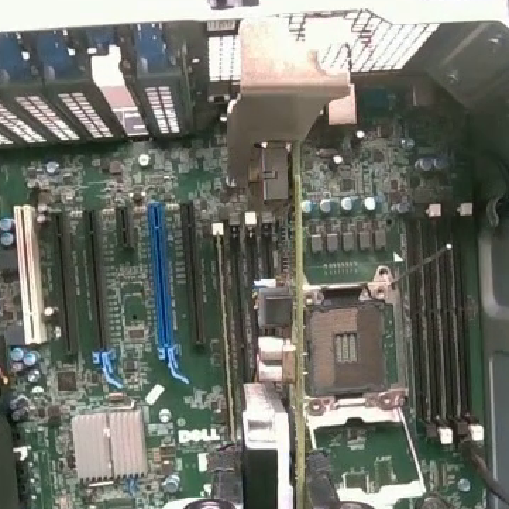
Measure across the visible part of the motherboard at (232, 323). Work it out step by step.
Actual size ≈ 30.7 cm
Edges: (7, 347), (476, 298)
Size in the image = √((476 - 7)² + (347 - 298)²) = 472 px
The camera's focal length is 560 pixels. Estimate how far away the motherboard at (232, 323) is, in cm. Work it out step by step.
Distance = focal length × actual size / size in the image = 560 × 30.7 / 472 = 36.4 cm
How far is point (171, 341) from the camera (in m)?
0.353
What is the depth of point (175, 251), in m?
0.356
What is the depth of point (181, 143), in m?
0.355
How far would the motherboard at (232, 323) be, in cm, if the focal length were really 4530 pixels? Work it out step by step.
Distance = focal length × actual size / size in the image = 4530 × 30.7 / 472 = 294.6 cm
